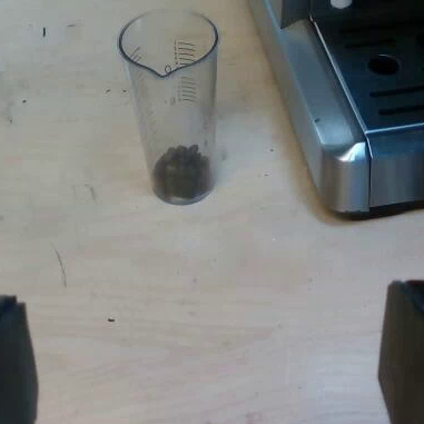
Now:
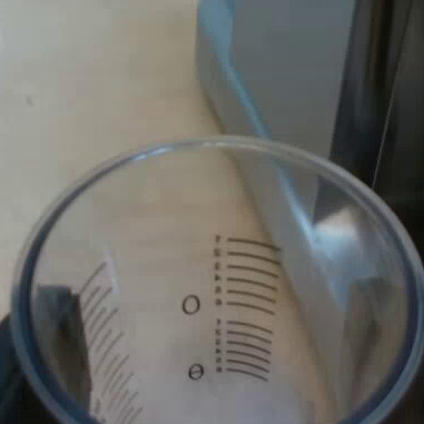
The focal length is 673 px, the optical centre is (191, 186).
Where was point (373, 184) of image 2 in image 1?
[310, 3]
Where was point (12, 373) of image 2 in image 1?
on the gripper
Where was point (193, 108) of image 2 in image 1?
out of view
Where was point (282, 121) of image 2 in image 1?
out of view
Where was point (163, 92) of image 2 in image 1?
out of view
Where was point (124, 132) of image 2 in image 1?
out of view
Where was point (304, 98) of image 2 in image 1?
out of view
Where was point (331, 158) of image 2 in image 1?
out of view
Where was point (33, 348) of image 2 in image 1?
on the gripper
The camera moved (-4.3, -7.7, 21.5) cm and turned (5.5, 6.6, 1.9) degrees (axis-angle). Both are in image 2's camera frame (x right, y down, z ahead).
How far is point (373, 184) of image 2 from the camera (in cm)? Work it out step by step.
Match in image 1: (310, 3)
Lens distortion: small
Without the rotation = (310, 3) rotated by (-5.5, -6.6, -1.9) degrees = (225, 70)
Disparity in x = 225 − 373 = -148 px
Pixels from centre = 225 − 191 = 34 px
Depth = (focal length × move right − pixels from centre × move ahead) ÷ disparity = (673 × (-4.3) − 34 × 21.5) ÷ (-148) = (-2893.9 − 731) ÷ (-148) = -3624.9 ÷ (-148) = 24.5 cm
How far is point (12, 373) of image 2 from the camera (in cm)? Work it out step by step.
Match in image 1: it moves with the camera, so can't triangulate
Estimated depth ≈ 8.7 cm
